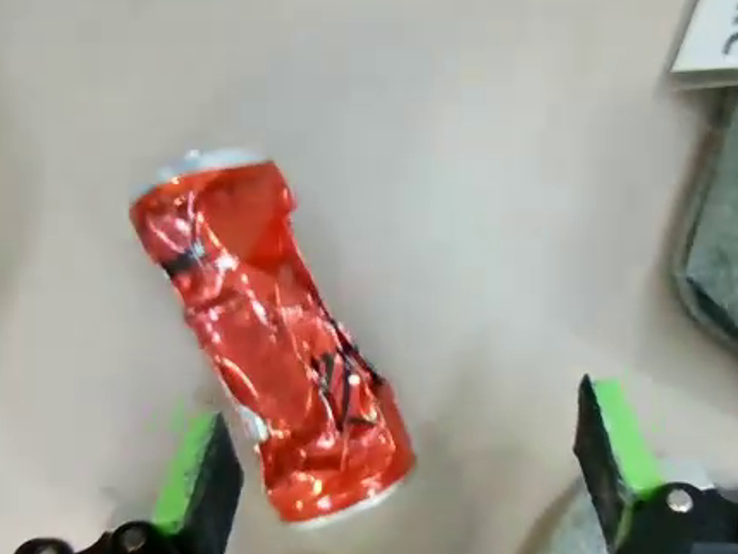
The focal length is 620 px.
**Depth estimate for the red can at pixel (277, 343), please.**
The depth is 198 mm.

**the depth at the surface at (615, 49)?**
About 244 mm from the camera.

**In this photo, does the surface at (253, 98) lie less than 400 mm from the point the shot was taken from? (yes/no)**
yes

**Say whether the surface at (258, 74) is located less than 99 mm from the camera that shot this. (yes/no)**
no

